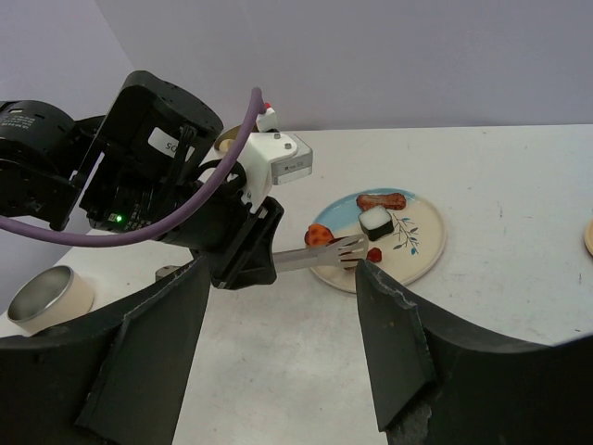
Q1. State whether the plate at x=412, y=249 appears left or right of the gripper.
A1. Right.

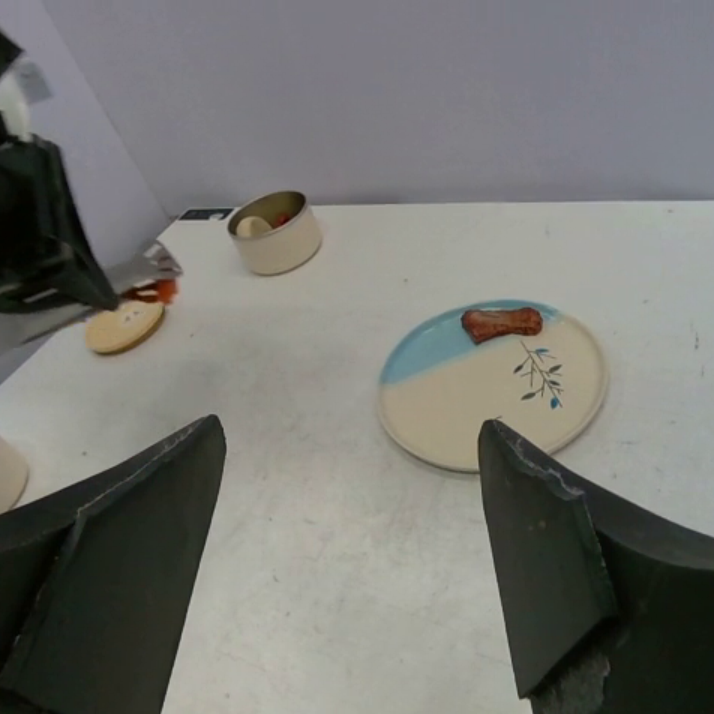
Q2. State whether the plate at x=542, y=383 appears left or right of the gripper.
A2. Right.

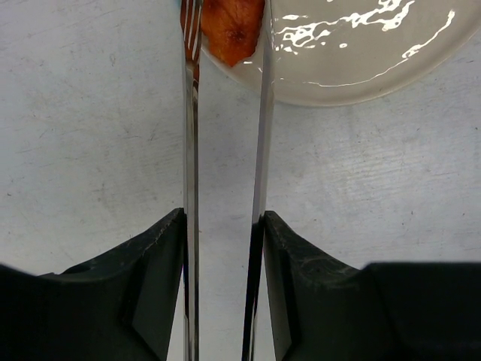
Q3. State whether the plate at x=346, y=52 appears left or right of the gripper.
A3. Right.

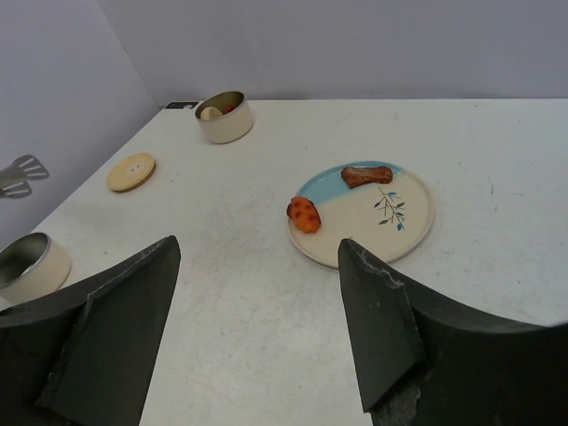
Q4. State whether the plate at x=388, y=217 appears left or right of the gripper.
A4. Right.

